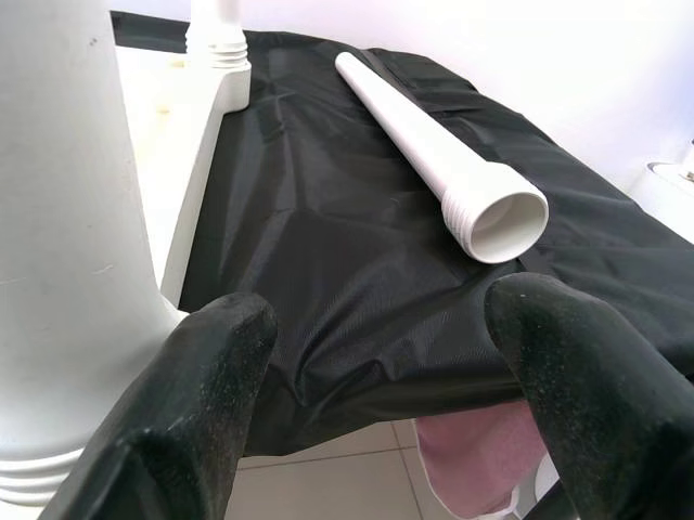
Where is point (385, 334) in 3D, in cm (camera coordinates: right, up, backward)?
(1.6, -3.5, -19.1)

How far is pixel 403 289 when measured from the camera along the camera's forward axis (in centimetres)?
21.0

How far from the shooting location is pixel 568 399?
7.0 centimetres

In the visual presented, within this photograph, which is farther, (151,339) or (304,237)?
(304,237)

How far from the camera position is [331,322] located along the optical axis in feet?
0.622

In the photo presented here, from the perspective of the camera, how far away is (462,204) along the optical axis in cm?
20.6

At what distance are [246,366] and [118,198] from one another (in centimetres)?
3.6

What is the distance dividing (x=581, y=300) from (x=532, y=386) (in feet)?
0.059

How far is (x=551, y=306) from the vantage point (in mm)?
79

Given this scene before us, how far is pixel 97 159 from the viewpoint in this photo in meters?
0.064

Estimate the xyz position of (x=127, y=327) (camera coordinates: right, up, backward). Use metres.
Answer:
(-0.041, -0.014, -0.082)

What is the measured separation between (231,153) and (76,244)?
0.834 ft

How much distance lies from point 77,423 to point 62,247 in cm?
3.7

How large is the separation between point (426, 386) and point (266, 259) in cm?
9.5

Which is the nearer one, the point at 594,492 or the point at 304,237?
the point at 594,492

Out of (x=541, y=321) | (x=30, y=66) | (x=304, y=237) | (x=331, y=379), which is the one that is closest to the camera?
(x=30, y=66)

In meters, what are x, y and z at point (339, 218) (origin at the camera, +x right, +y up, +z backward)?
(-0.004, 0.020, -0.250)

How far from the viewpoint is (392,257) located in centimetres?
22.6

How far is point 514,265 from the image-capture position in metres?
0.221

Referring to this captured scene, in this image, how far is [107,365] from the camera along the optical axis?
0.265 feet

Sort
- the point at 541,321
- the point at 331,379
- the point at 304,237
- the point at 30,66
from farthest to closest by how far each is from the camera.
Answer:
the point at 304,237, the point at 331,379, the point at 541,321, the point at 30,66

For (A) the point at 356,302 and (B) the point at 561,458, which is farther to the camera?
(A) the point at 356,302

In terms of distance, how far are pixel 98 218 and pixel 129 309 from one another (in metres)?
0.020
